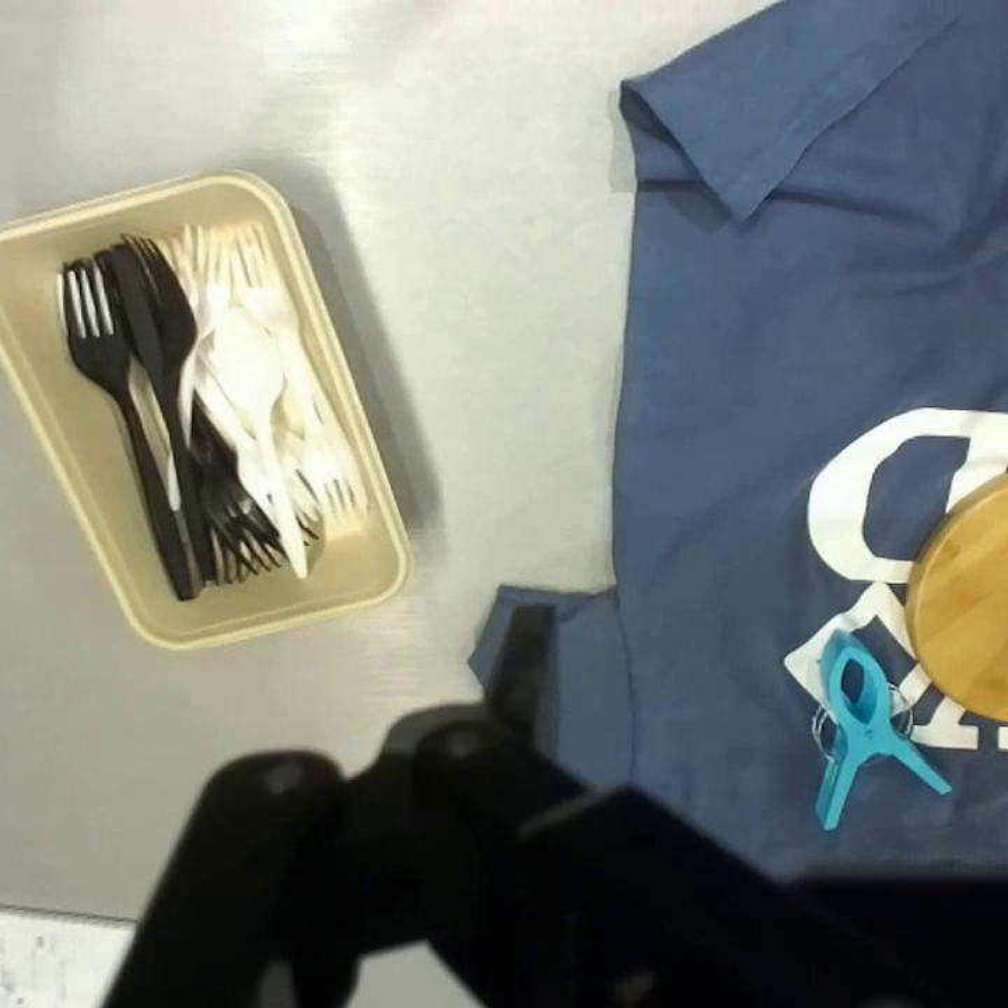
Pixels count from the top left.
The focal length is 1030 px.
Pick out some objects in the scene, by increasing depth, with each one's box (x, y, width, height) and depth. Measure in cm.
1. black plastic fork: [57, 260, 142, 341]; 51.1 cm
2. small blue object: [816, 631, 135, 199]; 62.0 cm

